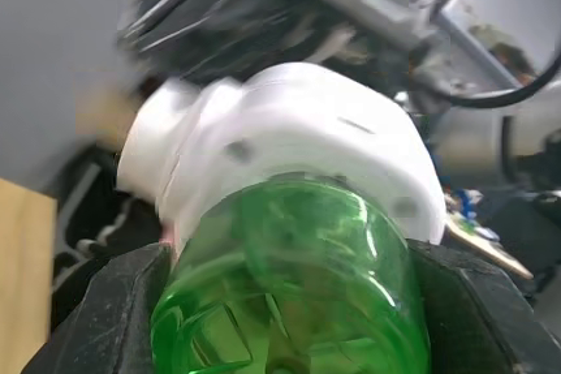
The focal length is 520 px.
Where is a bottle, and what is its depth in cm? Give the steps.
Position in the image: (292, 317)
Edges: (152, 321), (424, 321)
Span in pixels = 424 - 152 = 272 px
True span: about 4.2 cm
Depth = focal length * true span / span in pixels = 520 * 4.2 / 272 = 8.0 cm
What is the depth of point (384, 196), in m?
0.104
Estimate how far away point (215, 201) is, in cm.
11.1
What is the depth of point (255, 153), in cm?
10.4
